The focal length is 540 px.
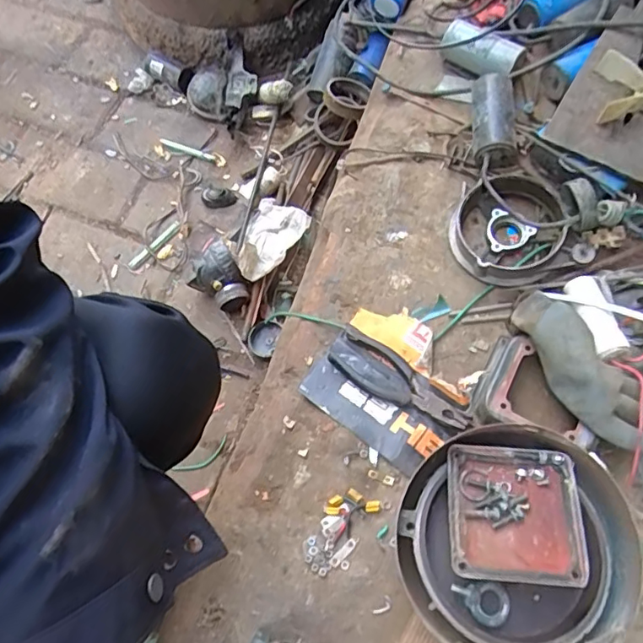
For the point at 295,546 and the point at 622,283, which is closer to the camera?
the point at 295,546

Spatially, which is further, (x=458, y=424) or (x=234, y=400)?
(x=234, y=400)

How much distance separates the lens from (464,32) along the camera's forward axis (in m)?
0.743

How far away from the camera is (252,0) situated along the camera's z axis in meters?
0.934

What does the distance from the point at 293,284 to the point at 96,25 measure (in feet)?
2.399

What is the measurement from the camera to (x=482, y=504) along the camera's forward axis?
478 millimetres

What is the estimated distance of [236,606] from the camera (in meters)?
0.526

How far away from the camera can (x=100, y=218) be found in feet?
2.957

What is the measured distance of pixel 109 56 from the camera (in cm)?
105.6

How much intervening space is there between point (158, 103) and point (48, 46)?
0.279m

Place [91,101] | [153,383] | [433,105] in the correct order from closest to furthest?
[153,383]
[433,105]
[91,101]

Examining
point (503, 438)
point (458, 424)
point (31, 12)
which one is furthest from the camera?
point (31, 12)

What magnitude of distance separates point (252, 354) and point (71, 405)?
51.3 cm

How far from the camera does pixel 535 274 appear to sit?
0.620 meters

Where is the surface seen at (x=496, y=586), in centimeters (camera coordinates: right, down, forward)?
(15.0, 22.7, 46.5)

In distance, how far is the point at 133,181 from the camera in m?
0.934

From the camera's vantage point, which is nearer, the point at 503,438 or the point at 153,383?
the point at 153,383

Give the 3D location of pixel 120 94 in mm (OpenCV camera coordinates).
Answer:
(-378, -426, 1018)

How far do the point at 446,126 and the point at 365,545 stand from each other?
1.766 feet

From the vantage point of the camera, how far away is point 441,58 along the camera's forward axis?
767 mm

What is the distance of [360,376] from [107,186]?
60.6 cm

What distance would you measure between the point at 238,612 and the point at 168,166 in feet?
2.350

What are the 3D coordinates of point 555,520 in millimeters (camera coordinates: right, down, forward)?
(205, 174, 474)
